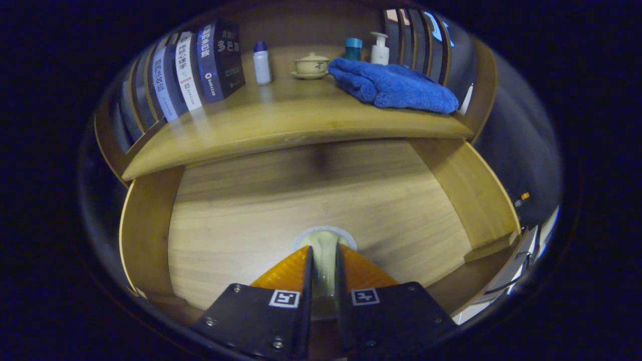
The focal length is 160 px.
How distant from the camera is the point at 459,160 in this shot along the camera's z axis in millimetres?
187

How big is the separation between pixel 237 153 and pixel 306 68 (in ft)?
0.894

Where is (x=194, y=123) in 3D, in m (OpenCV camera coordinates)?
(-0.181, -0.102, 0.159)

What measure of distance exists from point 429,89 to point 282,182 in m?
0.274

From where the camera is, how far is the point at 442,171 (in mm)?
232

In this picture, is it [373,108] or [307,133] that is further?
[373,108]

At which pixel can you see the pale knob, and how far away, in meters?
(325, 250), 0.142 meters

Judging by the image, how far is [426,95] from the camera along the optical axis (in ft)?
0.493

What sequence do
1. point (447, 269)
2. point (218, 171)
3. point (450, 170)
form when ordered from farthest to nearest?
point (218, 171) > point (450, 170) > point (447, 269)

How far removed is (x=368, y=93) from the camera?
15.5 centimetres

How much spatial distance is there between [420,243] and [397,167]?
155mm

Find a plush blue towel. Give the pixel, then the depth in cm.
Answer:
(393,85), 14.2 cm

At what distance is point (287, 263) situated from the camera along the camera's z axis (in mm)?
108

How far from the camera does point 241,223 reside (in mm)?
201

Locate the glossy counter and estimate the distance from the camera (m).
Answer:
(281, 125), 0.134 m

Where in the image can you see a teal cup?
(353,48)

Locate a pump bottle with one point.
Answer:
(379,48)

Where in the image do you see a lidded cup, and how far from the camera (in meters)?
(311,65), 0.240 meters

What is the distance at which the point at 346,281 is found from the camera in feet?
0.271

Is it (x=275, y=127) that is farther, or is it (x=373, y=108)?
(x=373, y=108)

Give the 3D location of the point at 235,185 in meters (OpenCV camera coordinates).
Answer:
(-0.145, -0.003, 0.243)

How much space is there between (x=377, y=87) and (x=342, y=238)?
0.640ft

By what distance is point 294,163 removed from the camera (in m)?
0.275
